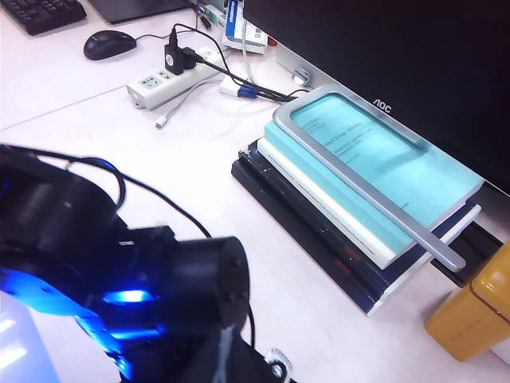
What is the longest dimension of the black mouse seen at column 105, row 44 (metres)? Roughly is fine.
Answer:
0.10 m
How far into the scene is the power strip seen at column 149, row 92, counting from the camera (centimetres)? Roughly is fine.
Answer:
65 cm
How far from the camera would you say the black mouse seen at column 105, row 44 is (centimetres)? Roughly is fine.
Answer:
76 cm
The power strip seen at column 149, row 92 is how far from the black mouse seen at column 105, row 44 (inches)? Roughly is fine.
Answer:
8 in
